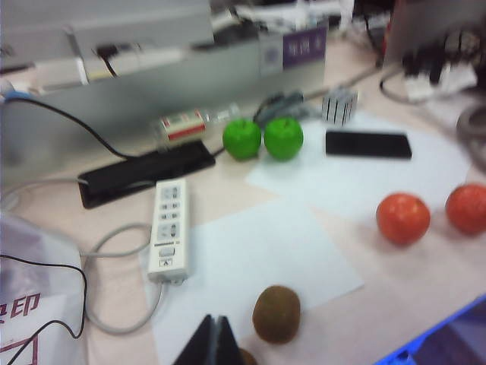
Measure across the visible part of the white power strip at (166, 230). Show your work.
Real span ~ 5.8 cm
Endpoints: (151, 230), (187, 230)
Span in pixels = 187 - 151 = 36 px
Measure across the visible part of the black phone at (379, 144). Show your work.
Real span ~ 16.9 cm
Endpoints: (325, 143), (410, 146)
Span in pixels = sqrt((410 - 325)**2 + (146 - 143)**2) = 85 px
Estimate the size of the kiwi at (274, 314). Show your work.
Real span ~ 5.8 cm
Endpoints: (253, 313), (299, 316)
Span in pixels = sqrt((299 - 253)**2 + (316 - 313)**2) = 46 px
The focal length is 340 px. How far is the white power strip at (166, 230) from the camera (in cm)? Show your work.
Depth = focal length * real span / span in pixels = 340 * 5.8 / 36 = 54.8 cm
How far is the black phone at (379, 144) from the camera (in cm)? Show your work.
Depth = focal length * real span / span in pixels = 340 * 16.9 / 85 = 67.6 cm
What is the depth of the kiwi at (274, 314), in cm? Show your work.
Depth = focal length * real span / span in pixels = 340 * 5.8 / 46 = 42.9 cm
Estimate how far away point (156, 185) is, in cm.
62.6
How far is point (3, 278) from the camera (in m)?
0.498
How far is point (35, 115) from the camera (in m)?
0.642
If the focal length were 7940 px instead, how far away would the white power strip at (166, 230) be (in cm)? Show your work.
Depth = focal length * real span / span in pixels = 7940 * 5.8 / 36 = 1279.2 cm
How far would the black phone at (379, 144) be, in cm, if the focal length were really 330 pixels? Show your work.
Depth = focal length * real span / span in pixels = 330 * 16.9 / 85 = 65.6 cm
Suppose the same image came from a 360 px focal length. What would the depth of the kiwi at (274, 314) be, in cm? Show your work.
Depth = focal length * real span / span in pixels = 360 * 5.8 / 46 = 45.4 cm
